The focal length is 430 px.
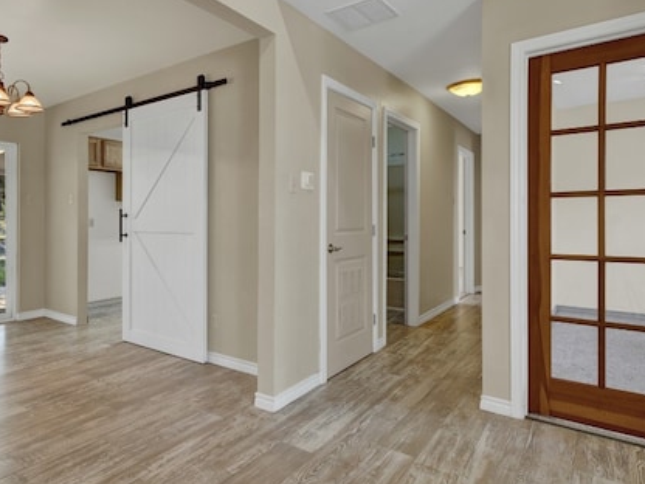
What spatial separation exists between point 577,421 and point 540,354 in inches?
15.5

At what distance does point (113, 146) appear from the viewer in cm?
564

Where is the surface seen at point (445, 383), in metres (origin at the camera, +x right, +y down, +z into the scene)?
(0.87, 1.03, 3.42)

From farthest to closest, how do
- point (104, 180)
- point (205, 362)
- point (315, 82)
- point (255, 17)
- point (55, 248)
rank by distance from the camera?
point (104, 180)
point (55, 248)
point (205, 362)
point (315, 82)
point (255, 17)

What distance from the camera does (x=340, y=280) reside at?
140 inches

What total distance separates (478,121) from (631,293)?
4578 millimetres

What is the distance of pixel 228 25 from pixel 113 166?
3567 mm

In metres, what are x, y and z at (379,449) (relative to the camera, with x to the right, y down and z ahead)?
(0.28, 1.09, 2.43)

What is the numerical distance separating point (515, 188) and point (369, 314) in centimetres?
175

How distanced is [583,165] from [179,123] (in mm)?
3006

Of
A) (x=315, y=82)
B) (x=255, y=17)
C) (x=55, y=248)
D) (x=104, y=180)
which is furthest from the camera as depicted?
(x=104, y=180)

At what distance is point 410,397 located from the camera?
3.14m

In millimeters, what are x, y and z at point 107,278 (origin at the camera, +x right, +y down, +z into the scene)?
(-3257, 553, 6113)

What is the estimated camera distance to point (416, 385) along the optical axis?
11.1 ft

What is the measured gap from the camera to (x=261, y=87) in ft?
8.95

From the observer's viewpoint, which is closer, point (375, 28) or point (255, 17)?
point (255, 17)

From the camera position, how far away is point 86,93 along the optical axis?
14.7ft

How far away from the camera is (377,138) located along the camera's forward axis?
4.07 metres

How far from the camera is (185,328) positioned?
3.77 m

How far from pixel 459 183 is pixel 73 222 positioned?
17.5ft

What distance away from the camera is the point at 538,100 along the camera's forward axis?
108 inches

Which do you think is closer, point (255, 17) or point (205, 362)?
point (255, 17)
